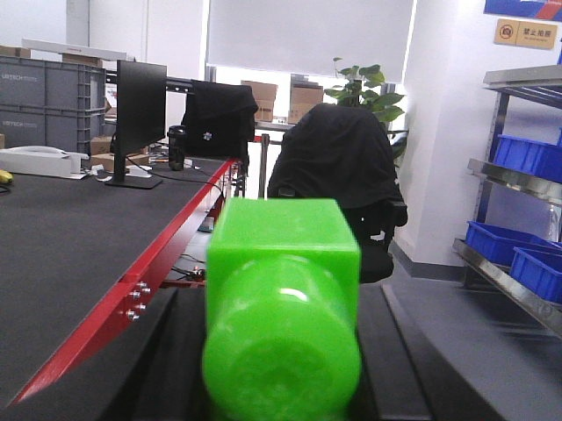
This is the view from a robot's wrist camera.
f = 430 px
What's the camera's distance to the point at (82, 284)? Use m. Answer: 0.783 meters
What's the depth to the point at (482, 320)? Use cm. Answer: 301.7 centimeters
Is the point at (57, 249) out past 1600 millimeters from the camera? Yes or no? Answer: no
